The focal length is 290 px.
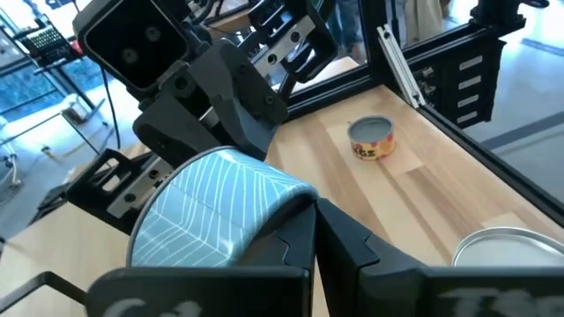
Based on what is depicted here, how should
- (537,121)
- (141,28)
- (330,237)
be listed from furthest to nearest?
(537,121) > (141,28) > (330,237)

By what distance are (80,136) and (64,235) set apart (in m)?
3.44

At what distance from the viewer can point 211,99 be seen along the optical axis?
0.15 metres

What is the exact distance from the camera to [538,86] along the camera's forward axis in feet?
5.01

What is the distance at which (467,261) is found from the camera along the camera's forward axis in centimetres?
17.6

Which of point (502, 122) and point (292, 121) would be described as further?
point (502, 122)

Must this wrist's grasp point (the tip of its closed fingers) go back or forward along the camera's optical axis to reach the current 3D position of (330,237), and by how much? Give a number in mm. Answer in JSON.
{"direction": "back", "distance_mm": 32}

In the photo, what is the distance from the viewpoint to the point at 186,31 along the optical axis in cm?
17.2

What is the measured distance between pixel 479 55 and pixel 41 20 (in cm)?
393.7

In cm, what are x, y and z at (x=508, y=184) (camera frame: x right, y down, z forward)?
(24.3, 2.5, 30.7)

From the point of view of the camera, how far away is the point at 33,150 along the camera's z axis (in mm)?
3376

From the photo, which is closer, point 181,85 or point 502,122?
point 181,85

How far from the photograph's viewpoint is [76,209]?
48.1cm

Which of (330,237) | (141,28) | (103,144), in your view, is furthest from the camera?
(103,144)

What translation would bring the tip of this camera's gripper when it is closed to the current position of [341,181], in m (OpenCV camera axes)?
(0.067, 0.009, 0.281)

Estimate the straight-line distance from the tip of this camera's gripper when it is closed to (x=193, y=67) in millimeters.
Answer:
107

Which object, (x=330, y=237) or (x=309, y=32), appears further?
(x=309, y=32)

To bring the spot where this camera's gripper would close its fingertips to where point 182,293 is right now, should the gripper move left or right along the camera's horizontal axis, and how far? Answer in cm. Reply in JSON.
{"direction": "left", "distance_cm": 2.3}

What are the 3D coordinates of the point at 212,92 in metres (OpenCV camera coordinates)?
(-0.039, -0.037, 0.155)

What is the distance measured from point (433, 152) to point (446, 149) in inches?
0.67

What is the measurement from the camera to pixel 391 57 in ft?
1.54

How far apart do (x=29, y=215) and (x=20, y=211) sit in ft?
0.64

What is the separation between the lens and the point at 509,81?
1644mm

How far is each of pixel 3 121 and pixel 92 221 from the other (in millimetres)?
4464

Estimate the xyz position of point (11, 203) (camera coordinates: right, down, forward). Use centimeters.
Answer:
(-241.1, 37.3, 249.2)

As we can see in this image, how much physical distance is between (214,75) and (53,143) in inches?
163.30

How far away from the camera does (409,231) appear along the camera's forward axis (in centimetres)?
30.5
